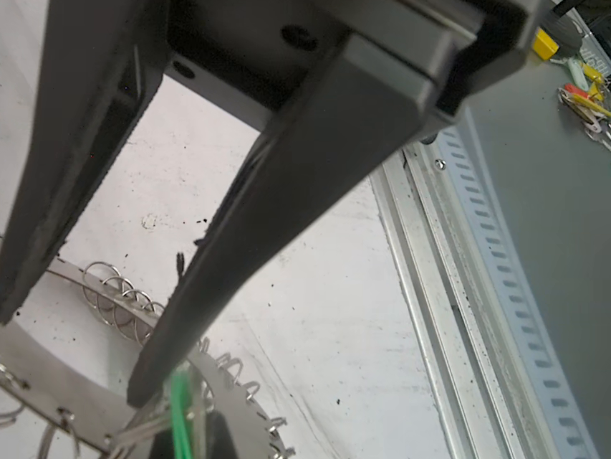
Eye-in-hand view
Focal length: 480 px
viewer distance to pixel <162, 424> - 89 mm
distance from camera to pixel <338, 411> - 278 mm
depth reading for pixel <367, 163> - 92 mm
